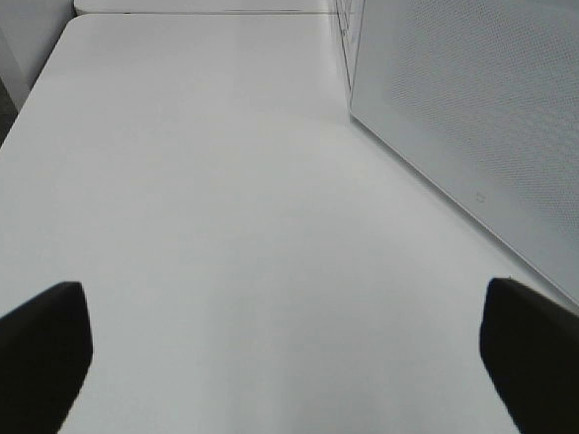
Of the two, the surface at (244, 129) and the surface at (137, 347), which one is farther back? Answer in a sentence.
Between the surface at (244, 129) and the surface at (137, 347), the one lying at greater depth is the surface at (244, 129).
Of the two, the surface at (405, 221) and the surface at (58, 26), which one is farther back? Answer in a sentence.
Between the surface at (405, 221) and the surface at (58, 26), the one lying at greater depth is the surface at (58, 26).
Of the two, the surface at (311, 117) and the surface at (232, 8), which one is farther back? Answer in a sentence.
Between the surface at (311, 117) and the surface at (232, 8), the one lying at greater depth is the surface at (232, 8).
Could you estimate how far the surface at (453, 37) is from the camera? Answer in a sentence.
In this image, the depth of the surface at (453, 37) is roughly 14.2 inches.
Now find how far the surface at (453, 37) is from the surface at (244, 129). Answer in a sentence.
The vector from the surface at (244, 129) to the surface at (453, 37) has a length of 9.2 inches.
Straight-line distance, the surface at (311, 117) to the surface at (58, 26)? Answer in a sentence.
Measured point to point, the surface at (311, 117) and the surface at (58, 26) are 15.1 inches apart.
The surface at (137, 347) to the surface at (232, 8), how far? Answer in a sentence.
The surface at (232, 8) lies at a distance from the surface at (137, 347) of about 19.9 inches.
